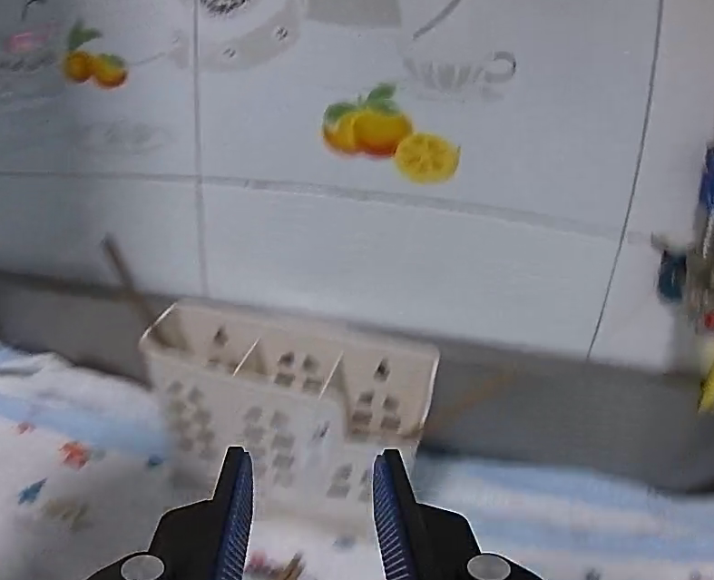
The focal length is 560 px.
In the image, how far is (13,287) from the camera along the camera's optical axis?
483 millimetres

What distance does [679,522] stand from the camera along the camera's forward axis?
402 mm

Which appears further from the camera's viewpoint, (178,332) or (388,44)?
(178,332)

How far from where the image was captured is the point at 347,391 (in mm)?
395

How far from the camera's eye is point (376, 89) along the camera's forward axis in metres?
0.371

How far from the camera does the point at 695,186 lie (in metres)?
0.354

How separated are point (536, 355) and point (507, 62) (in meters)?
0.227

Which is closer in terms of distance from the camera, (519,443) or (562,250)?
(562,250)

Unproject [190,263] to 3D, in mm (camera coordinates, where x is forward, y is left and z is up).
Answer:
(461, 141, 23)

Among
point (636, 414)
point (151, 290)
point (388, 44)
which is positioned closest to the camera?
point (388, 44)

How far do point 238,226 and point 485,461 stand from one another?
0.287 metres

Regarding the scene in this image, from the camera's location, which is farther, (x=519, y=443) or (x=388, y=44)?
(x=519, y=443)

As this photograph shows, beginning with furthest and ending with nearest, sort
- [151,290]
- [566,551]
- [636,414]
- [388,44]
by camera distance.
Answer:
[151,290]
[636,414]
[566,551]
[388,44]

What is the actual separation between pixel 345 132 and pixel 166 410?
0.781 ft

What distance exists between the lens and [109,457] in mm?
436

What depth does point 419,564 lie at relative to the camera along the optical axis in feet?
0.270

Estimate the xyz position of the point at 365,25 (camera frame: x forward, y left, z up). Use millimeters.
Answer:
(352, -8, 180)

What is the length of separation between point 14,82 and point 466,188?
396mm

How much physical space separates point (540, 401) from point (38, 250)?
0.483m

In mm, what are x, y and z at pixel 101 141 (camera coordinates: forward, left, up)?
(422, 211, 128)

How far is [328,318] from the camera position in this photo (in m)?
0.459

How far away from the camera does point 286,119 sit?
1.285 feet

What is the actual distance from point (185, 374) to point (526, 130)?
0.284m
